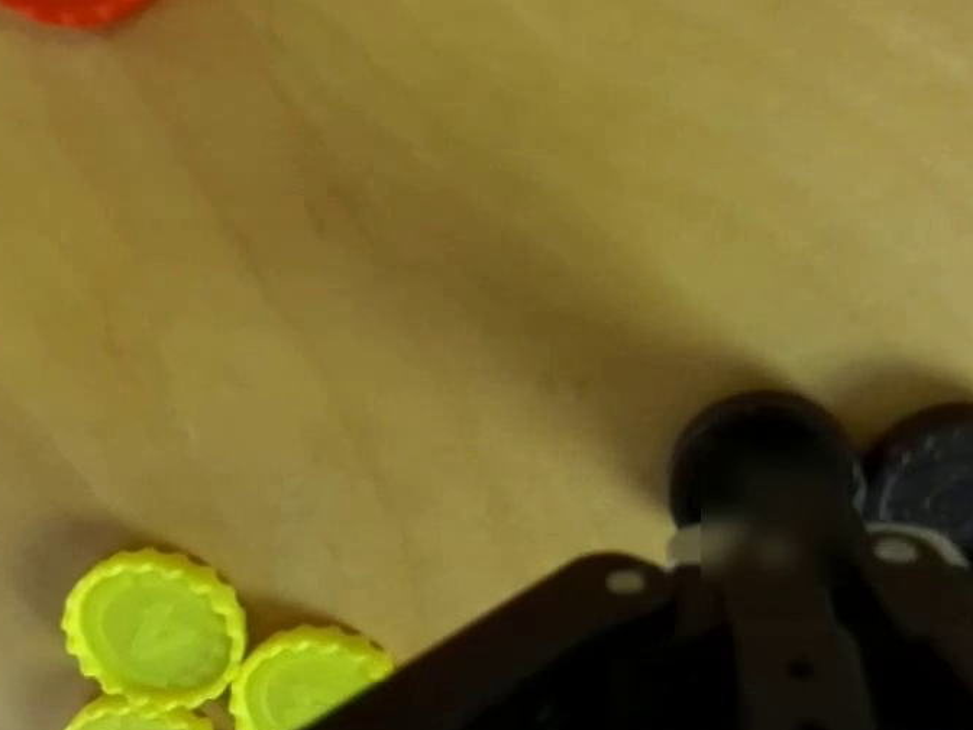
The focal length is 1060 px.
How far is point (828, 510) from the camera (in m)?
0.14
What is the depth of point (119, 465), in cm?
18.1
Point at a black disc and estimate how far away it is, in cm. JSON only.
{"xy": [959, 465], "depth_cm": 16.7}
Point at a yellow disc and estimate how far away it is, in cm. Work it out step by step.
Location: (154, 620)
Edge pixels: (65, 606), (243, 647)
Apparent span = sqrt((243 - 65)^2 + (647 - 606)^2) = 183 px
Real span ≈ 3.1 cm
Depth = focal length * real span / apparent span = 1060 * 3.1 / 183 = 18.0 cm
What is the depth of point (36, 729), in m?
0.20
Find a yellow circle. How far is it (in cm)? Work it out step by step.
Location: (314, 664)
Edge pixels: (233, 715), (359, 637)
Apparent span = sqrt((359 - 233)^2 + (715 - 637)^2) = 148 px
Real span ≈ 2.8 cm
Depth = focal length * real span / apparent span = 1060 * 2.8 / 148 = 20.1 cm
